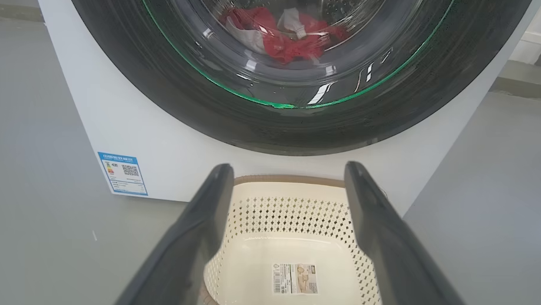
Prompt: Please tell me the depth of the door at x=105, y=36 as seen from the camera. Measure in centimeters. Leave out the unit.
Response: 34.4

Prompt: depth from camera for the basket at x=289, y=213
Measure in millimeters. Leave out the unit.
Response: 565

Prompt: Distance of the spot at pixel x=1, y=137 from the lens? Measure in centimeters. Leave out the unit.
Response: 72.4

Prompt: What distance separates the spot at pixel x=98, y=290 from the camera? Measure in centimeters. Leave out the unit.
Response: 49.2

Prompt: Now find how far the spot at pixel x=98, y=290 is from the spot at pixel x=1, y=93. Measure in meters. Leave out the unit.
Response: 0.732

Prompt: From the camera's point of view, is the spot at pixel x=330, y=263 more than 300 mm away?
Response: Yep

